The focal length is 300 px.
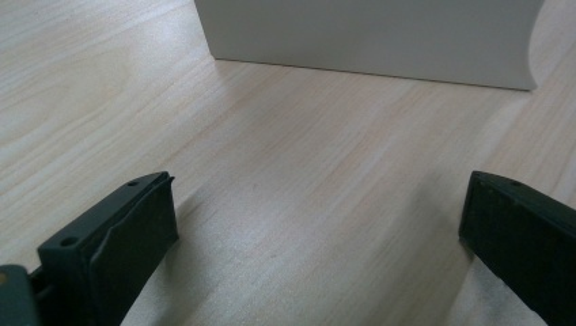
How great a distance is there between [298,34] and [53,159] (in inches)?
4.19

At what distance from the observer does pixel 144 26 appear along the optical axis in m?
0.14

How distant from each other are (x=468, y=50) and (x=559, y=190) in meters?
0.06

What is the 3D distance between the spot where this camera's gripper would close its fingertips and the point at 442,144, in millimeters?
53

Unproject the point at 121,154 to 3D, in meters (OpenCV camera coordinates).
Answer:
(-0.064, -0.003, 0.112)

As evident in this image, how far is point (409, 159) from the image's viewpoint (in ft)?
0.37

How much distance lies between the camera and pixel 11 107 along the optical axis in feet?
0.40

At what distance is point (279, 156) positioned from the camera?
0.368ft

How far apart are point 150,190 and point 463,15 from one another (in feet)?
0.38

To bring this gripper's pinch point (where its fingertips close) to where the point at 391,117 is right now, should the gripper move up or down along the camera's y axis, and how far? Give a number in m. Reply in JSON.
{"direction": "up", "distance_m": 0.026}

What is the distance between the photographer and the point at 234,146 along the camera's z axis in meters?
0.11

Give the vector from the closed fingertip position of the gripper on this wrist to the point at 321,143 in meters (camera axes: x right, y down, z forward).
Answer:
(0.003, -0.015, 0.001)

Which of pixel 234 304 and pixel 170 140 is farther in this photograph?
pixel 170 140

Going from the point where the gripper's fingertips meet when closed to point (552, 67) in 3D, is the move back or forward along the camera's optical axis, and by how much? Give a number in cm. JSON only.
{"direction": "forward", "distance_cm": 2.0}

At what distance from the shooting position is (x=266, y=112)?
0.12m

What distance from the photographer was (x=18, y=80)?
0.422 feet

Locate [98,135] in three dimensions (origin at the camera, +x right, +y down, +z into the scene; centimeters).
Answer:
(-7.5, -1.1, 11.6)

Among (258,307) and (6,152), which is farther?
(6,152)

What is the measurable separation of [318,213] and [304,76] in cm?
6.2

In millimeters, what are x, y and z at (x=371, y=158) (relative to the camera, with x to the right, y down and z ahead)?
(32, -2, 112)

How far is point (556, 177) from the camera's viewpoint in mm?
108

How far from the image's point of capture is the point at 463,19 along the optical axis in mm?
104

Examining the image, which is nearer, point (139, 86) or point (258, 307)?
point (258, 307)

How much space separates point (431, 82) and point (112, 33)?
152 mm

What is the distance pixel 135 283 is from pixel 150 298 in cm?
2.7
